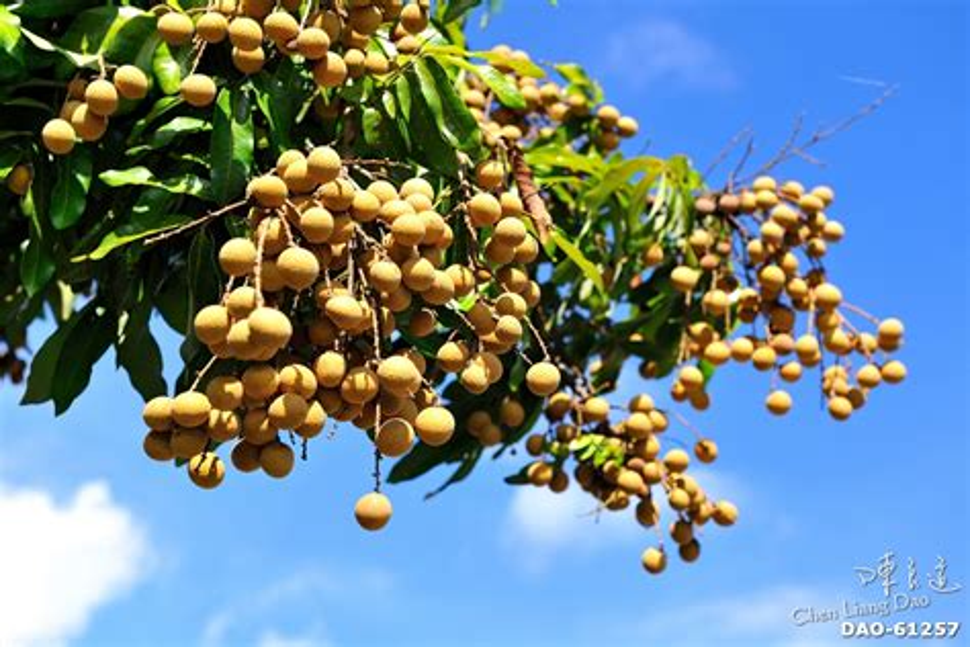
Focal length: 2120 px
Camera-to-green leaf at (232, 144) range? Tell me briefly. 4.6 feet or so.
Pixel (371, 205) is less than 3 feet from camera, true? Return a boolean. false
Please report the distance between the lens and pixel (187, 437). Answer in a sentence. The depth is 4.1 feet.
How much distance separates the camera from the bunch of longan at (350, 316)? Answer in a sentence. It's about 4.1 feet away.
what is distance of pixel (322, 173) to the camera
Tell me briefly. Depth: 4.2 feet.
